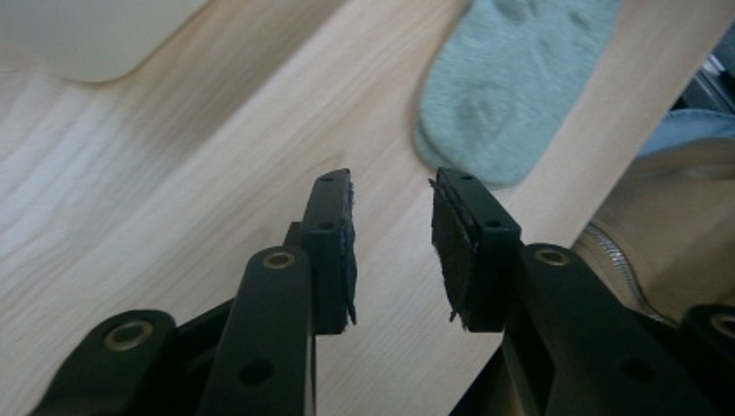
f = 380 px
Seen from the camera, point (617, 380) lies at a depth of 5 cm.
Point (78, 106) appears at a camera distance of 16 cm.
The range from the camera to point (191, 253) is 16 cm.
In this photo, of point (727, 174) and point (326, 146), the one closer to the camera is point (326, 146).
